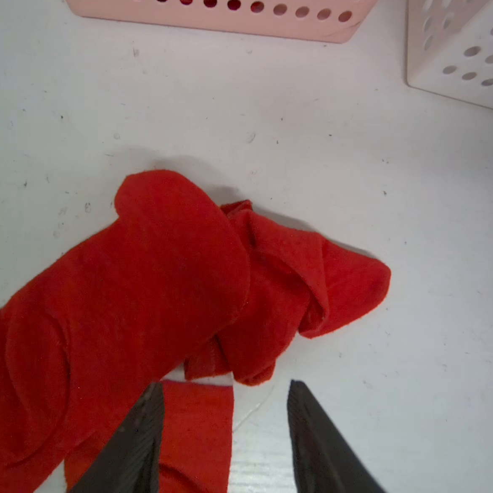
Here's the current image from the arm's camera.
The white basket seen at (491,43) lies, in relation to the pink basket seen at (306,14), on the right side of it in the image.
best vertical move in the frame to get away from the white basket seen at (491,43): down
